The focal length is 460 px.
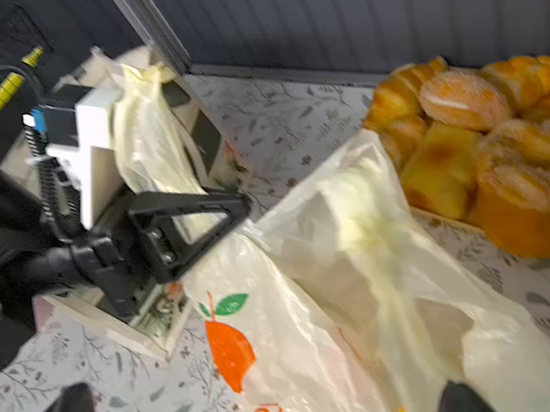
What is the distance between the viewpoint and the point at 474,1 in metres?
0.553

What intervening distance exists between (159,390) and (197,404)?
0.061 metres

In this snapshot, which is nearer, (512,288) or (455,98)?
(512,288)

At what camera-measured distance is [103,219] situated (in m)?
0.314

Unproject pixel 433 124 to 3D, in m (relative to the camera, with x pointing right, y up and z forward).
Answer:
(0.193, 0.095, 0.555)

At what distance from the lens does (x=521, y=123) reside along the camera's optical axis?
0.469m

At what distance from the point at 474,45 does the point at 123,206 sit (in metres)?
0.522

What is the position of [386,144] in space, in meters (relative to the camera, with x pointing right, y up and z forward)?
(0.140, 0.076, 0.574)

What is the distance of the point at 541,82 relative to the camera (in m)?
0.539

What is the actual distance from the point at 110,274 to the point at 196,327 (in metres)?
0.327

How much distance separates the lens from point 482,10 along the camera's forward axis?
55.8cm

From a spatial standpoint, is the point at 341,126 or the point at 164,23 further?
the point at 164,23

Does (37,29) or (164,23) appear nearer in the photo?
(37,29)

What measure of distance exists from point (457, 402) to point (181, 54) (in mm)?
980

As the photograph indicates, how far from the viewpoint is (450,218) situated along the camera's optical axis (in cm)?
52.8

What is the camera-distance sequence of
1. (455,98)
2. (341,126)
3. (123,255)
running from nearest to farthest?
(123,255)
(455,98)
(341,126)

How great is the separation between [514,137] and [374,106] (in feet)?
0.661

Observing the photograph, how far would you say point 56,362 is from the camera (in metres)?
0.692

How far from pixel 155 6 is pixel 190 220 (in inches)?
27.67

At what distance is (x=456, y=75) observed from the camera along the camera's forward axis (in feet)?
1.735

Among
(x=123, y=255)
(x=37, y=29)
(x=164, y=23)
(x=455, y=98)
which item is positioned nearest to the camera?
(x=123, y=255)

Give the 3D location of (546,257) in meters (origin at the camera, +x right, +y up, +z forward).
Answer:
(0.267, -0.044, 0.461)

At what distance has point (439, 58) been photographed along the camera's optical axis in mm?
627
